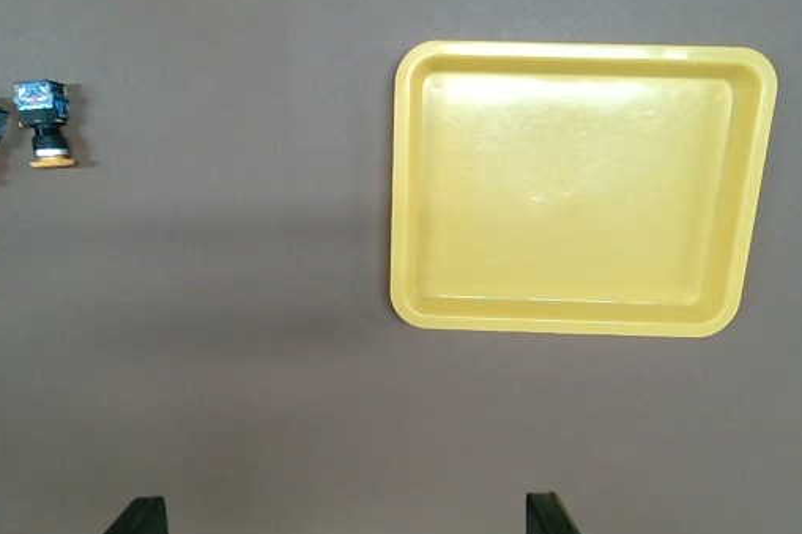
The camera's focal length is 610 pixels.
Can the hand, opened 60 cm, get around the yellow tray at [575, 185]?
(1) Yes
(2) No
1
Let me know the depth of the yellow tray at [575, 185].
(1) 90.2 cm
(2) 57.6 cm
2
